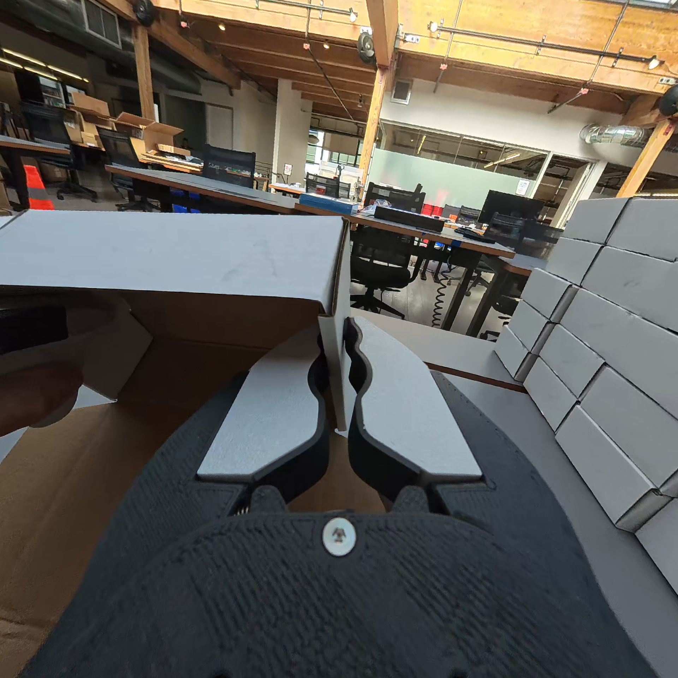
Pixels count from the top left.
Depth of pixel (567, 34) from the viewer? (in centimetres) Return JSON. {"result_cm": 438.4}
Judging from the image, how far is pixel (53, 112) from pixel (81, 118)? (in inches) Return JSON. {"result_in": 11.2}
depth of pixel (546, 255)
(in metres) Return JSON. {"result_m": 2.104}
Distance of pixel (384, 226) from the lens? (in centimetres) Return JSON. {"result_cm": 152.1}
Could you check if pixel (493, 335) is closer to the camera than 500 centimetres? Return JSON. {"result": true}
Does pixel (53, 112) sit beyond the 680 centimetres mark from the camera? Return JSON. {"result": false}
